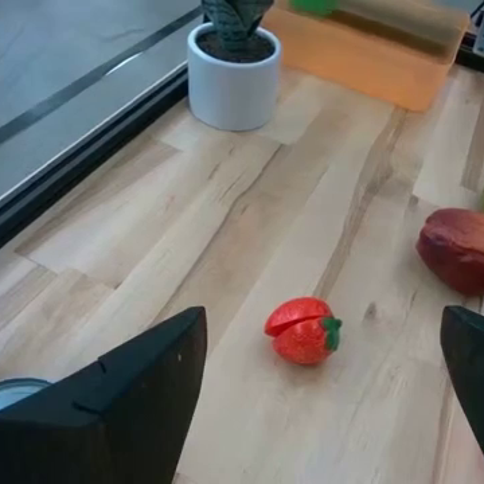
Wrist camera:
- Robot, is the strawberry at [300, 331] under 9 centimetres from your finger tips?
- nope
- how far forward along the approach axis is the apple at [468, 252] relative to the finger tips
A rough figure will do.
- roughly 22 centimetres
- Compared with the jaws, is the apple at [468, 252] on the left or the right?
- right
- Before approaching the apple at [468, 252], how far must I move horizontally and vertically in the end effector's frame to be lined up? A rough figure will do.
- 13 centimetres right, 6 centimetres down
